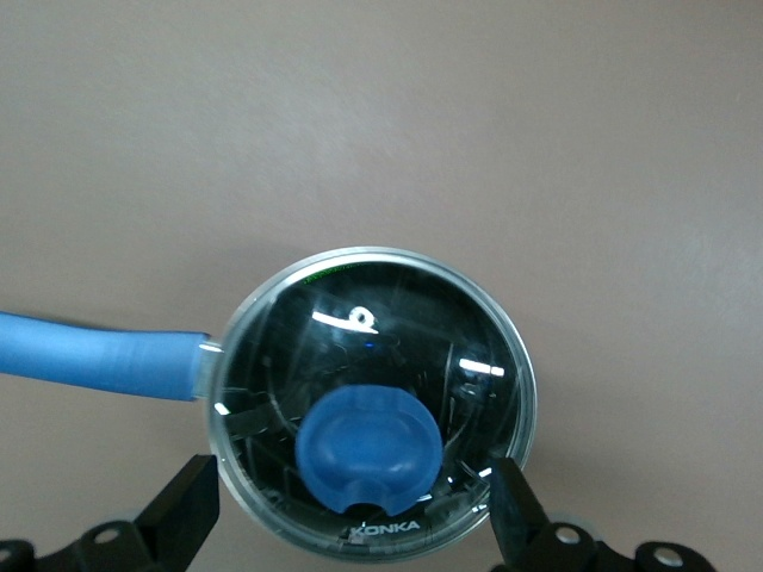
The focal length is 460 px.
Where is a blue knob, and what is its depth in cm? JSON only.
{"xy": [367, 446], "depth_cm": 18.5}
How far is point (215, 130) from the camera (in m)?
0.31
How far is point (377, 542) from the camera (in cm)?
22.3
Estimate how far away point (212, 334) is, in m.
0.32
